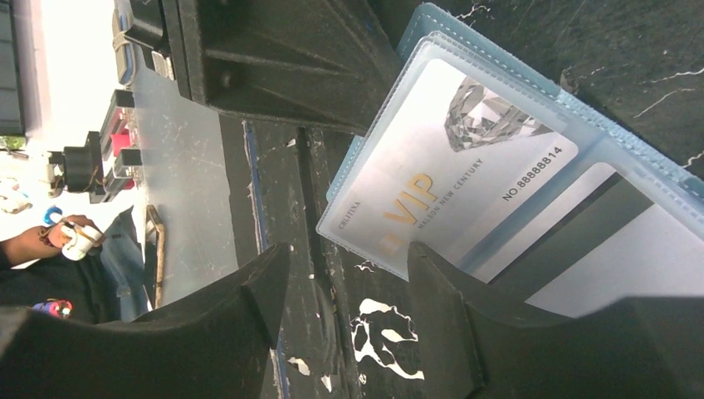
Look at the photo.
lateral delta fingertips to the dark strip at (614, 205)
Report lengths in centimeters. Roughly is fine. 8 cm to the right.
